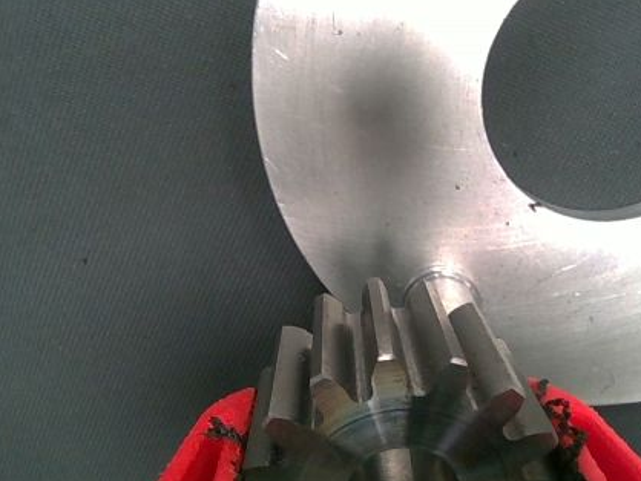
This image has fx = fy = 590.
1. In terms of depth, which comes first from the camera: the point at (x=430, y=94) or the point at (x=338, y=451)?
point at (x=338, y=451)
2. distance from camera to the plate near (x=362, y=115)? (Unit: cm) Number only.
11.2
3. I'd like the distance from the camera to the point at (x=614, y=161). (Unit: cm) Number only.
11.6
